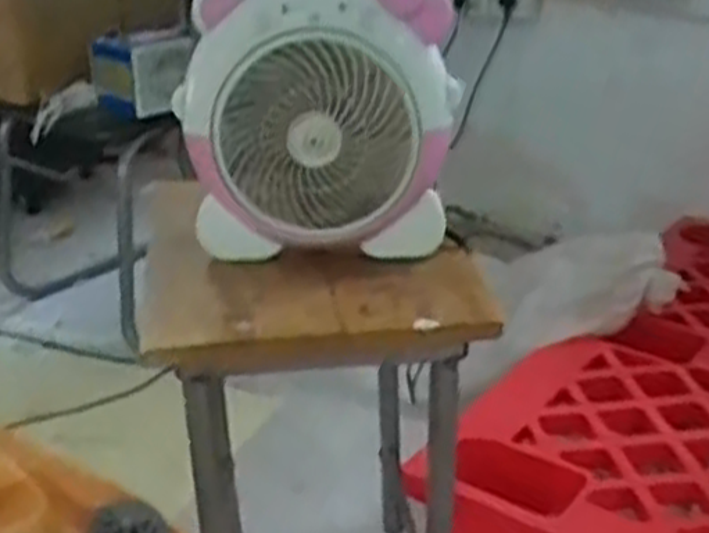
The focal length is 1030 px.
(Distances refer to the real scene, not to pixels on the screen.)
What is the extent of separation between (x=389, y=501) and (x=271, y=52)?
0.692m

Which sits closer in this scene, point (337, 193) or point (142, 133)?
point (337, 193)

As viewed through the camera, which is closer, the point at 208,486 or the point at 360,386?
the point at 208,486

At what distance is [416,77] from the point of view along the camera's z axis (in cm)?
101.3

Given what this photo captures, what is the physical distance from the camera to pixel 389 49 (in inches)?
39.89

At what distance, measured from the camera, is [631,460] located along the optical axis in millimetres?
1390

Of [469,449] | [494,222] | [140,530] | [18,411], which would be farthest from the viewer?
[494,222]

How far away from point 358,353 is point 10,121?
129.7 cm

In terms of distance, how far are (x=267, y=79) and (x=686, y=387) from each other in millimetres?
892

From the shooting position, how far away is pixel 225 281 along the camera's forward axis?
101.1 centimetres

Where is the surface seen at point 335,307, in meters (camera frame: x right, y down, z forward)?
(-0.018, 0.038, 0.949)

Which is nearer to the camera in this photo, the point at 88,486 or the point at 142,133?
the point at 88,486

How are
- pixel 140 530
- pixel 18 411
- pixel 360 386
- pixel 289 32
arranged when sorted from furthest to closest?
pixel 18 411 > pixel 360 386 > pixel 140 530 > pixel 289 32

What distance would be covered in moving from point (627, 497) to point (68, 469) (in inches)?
26.97

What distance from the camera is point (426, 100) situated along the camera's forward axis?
39.72 inches

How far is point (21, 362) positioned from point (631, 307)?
3.563ft

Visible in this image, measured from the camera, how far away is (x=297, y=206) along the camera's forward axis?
1038 mm

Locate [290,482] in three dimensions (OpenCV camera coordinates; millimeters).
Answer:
(-97, 329, 1564)

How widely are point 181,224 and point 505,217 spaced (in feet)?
6.160

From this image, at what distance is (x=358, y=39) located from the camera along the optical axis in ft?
3.373

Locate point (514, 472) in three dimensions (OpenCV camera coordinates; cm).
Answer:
(20.6, 26.6, 134.1)

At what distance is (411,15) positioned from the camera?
0.989m

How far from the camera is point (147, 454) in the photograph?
1696 mm
